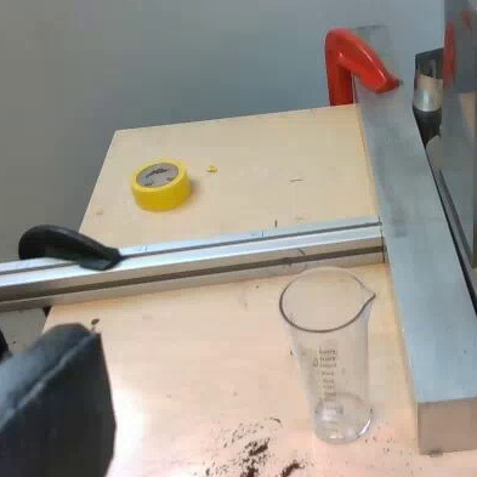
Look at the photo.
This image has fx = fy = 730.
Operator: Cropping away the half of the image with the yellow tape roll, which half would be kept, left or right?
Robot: Right.
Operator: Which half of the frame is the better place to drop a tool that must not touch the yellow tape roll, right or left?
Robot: Right.
